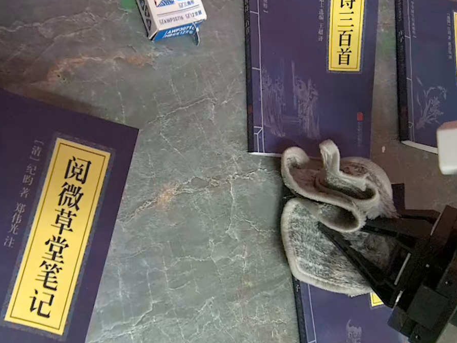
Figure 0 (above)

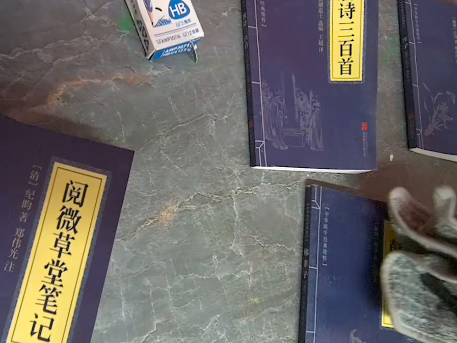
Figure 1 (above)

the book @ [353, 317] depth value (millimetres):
334
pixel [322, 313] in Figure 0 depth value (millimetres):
323
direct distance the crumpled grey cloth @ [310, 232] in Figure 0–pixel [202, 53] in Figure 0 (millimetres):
173
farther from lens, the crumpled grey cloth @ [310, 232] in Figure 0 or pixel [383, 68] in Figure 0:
pixel [383, 68] in Figure 0
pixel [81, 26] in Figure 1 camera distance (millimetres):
238
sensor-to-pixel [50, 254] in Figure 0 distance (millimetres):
165
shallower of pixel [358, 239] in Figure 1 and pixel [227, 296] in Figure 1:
pixel [227, 296] in Figure 1
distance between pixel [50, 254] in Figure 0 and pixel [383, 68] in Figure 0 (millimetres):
410
